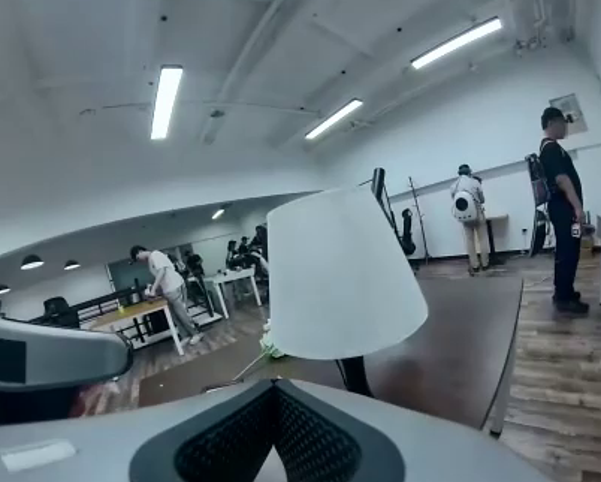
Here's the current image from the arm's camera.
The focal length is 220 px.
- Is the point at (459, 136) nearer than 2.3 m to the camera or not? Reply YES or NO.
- NO.
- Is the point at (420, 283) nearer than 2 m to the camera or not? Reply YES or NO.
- YES.
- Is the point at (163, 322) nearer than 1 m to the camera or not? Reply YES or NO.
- NO.
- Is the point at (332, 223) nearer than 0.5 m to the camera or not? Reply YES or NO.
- YES.
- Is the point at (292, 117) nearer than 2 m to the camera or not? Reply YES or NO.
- NO.
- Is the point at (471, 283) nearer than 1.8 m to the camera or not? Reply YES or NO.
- YES.
